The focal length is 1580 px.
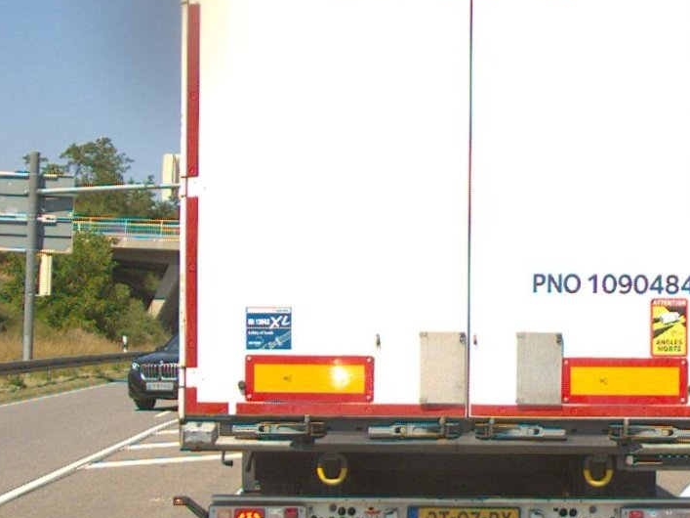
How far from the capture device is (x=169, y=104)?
7000 millimetres

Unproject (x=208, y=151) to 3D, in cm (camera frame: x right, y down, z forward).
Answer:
(-61, -46, 717)

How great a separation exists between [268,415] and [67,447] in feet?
48.9

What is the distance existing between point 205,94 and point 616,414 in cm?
226

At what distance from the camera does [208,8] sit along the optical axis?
709cm

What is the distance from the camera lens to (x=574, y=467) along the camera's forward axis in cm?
885

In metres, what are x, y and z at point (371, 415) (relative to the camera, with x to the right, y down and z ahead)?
(0.12, 0.66, 6.92)

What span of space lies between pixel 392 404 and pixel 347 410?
7.8 inches

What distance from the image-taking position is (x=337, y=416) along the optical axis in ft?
23.0

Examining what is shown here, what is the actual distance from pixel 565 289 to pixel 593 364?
45 centimetres

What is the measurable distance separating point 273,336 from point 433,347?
2.46ft

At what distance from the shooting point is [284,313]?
7.40 metres

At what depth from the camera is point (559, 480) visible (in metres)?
9.09

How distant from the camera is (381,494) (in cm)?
987

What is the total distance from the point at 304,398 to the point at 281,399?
0.35 feet

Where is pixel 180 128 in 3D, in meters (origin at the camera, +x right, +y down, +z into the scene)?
(-0.71, -0.54, 6.99)

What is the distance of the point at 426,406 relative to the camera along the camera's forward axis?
6927 millimetres

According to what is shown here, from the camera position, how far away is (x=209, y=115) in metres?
7.18
